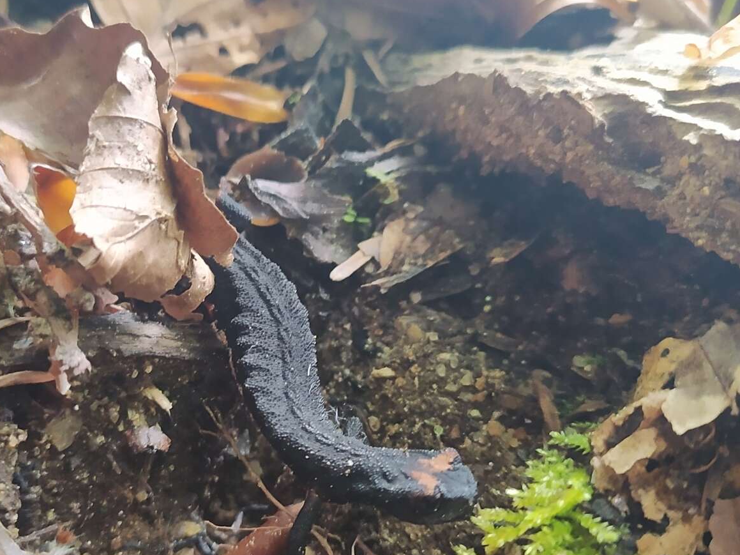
I need to know which is nearer the camera, the salamander located at x=302, y=400 or the dry brown leaf located at x=129, y=187.
The dry brown leaf
What's the distance between the dry brown leaf located at x=129, y=187 and the salamander located at x=302, y=400?
Approx. 3.8 centimeters
Determine whether the salamander located at x=302, y=400 is narrower than 2 centimeters. Reply YES or NO.
YES
